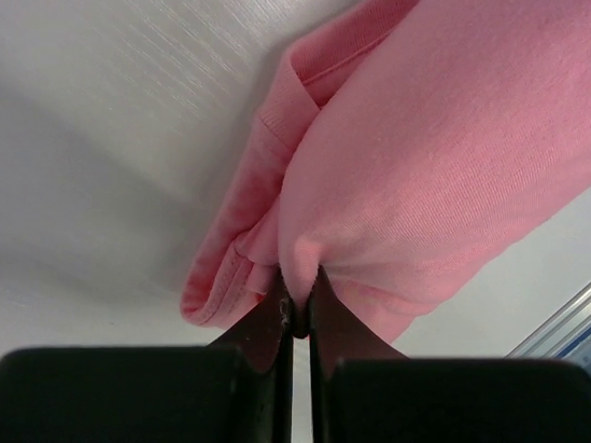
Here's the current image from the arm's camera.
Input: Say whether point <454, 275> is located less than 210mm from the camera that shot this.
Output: Yes
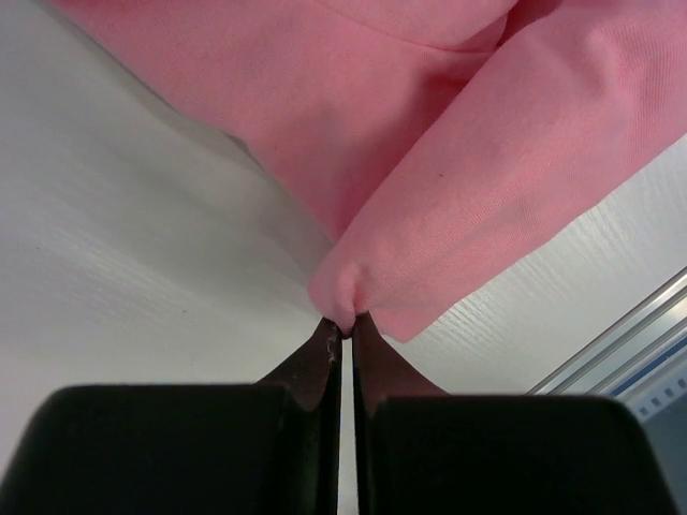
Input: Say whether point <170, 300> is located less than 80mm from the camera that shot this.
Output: No
